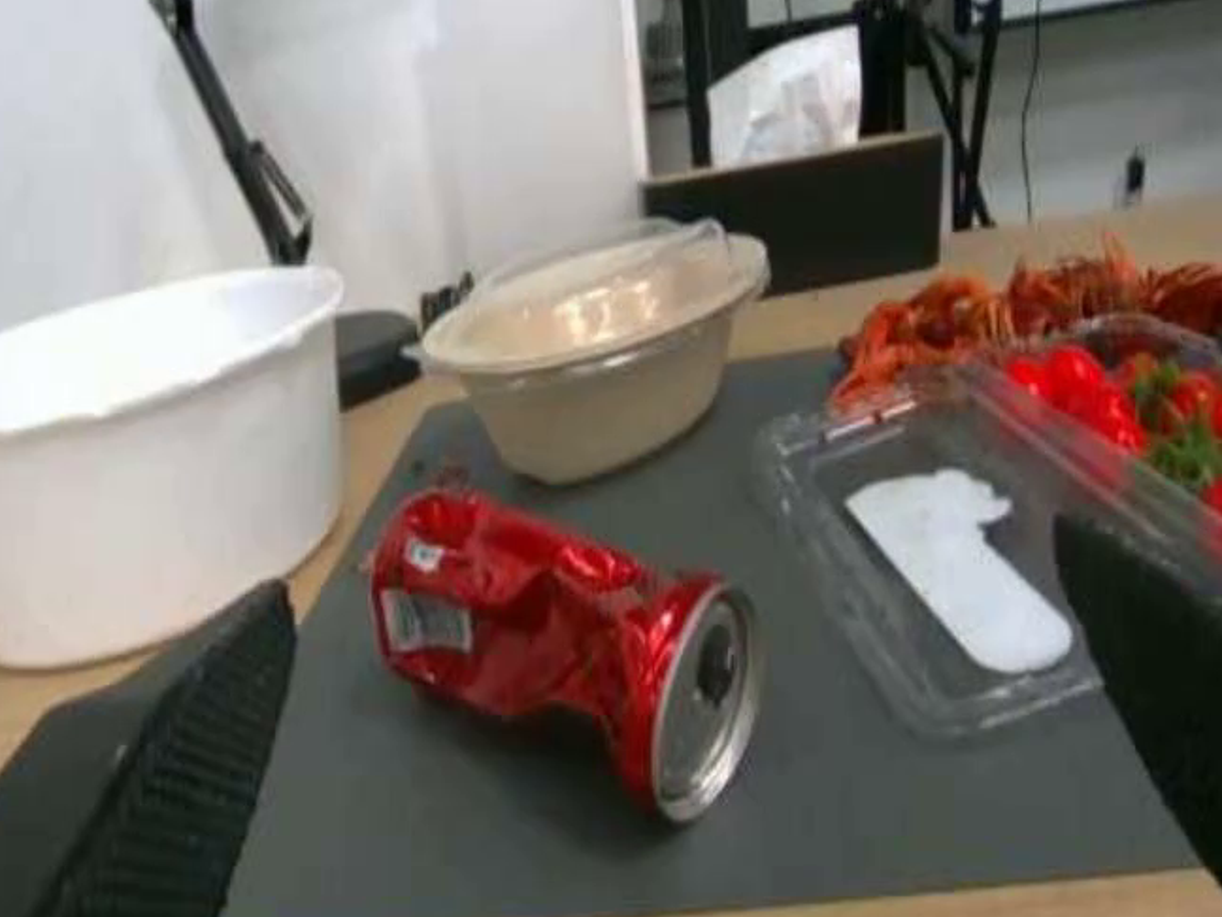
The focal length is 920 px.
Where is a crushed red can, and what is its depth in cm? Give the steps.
Location: (557, 650)
Endpoints: (381, 530), (753, 734)
Apparent size = √((753 − 381)² + (734 − 530)²) = 424 px
Physical size ≈ 13.4 cm
Distance from the camera = focal length × physical size ÷ apparent size = 920 × 13.4 ÷ 424 = 29.1 cm
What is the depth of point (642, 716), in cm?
23.5
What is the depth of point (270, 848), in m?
0.278
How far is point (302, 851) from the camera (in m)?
0.273
